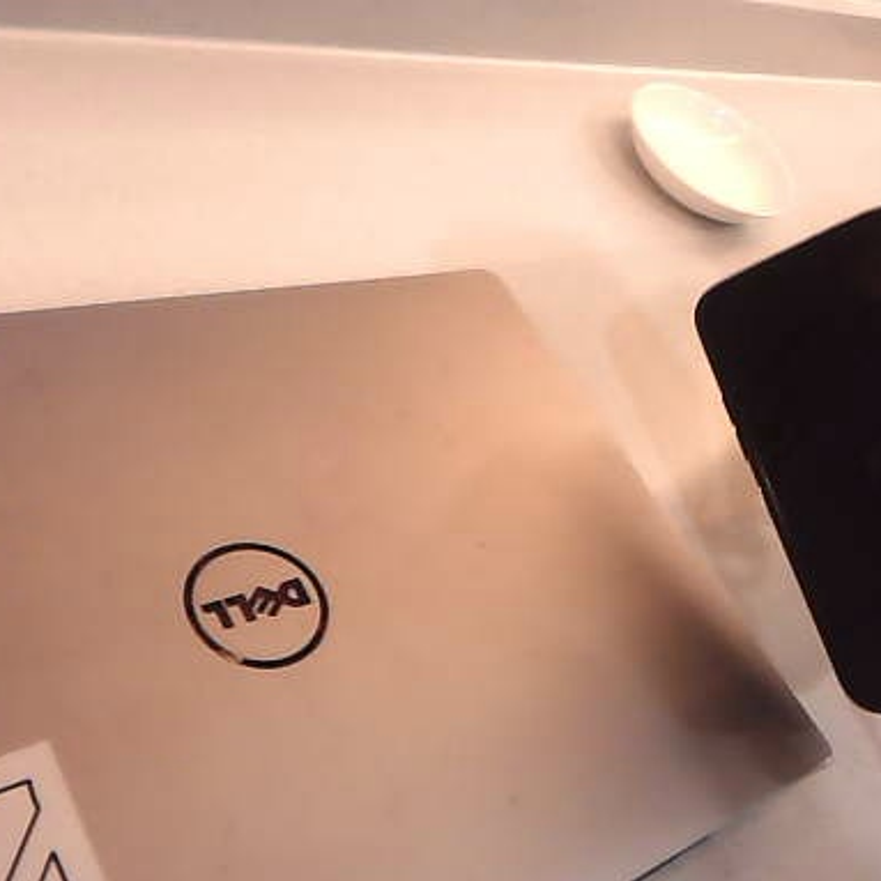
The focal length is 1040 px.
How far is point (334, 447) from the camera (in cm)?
33.3
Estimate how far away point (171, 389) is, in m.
0.318
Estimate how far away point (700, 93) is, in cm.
59.3
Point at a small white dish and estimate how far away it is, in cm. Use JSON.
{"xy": [707, 155], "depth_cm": 58.5}
